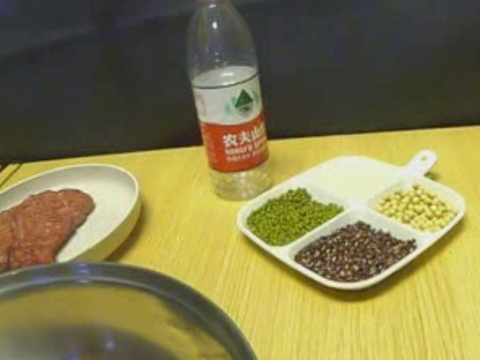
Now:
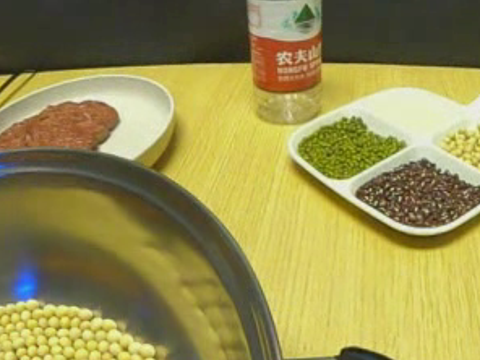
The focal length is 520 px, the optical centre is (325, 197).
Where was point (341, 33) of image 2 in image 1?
[286, 110]
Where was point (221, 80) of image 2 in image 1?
[183, 163]
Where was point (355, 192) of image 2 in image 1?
[294, 256]
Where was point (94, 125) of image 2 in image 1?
[71, 211]
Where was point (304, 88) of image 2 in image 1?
[253, 165]
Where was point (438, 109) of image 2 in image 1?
[376, 173]
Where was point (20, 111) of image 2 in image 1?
[7, 200]
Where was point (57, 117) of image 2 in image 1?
[39, 205]
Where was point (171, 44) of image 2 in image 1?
[135, 132]
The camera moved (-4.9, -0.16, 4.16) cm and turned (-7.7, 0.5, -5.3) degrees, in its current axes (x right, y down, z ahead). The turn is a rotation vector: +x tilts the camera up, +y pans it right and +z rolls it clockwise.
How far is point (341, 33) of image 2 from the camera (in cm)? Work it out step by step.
In image 1: (286, 110)
Lens distortion: too large to triangulate
Depth by eye ≈ 53.0 cm
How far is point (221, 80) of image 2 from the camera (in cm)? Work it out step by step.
In image 1: (183, 163)
Lens distortion: too large to triangulate
Depth by eye ≈ 53.3 cm
